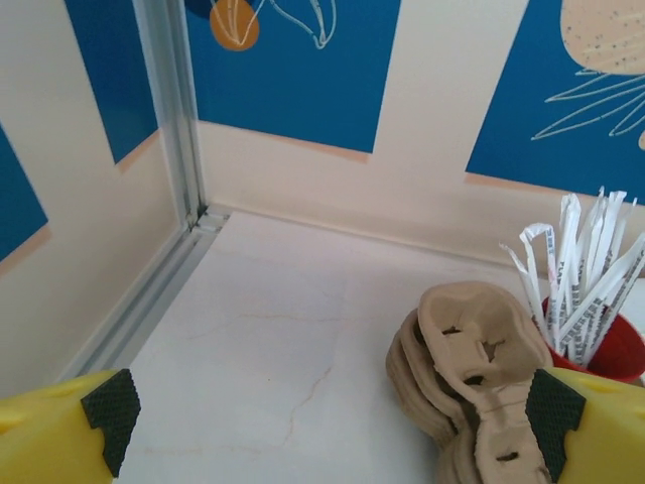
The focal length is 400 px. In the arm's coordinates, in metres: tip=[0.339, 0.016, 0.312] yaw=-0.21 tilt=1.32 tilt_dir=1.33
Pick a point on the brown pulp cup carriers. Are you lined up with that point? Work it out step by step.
Brown pulp cup carriers: pixel (474, 373)
Spot straight below the gripper: below the image
Offset right in the image ≈ 0.153 m
Offset up in the image ≈ 0.143 m
Image right, in the arm's axes = (cos(yaw), sin(yaw)) = (cos(-0.21), sin(-0.21)) = (0.978, -0.208)
Image up, in the arm's axes = (-sin(yaw), cos(yaw)) = (0.208, 0.978)
Move = offset right × image right + offset up × image up = 0.153 × (0.978, -0.208) + 0.143 × (0.208, 0.978) = (0.179, 0.108) m
Target = tip + move = (0.339, 0.016) + (0.179, 0.108) = (0.518, 0.124) m
Distance to move = √(0.179² + 0.108²) = 0.209 m
Lined up (within 0.02 m)? 0.209 ≥ 0.02, so no
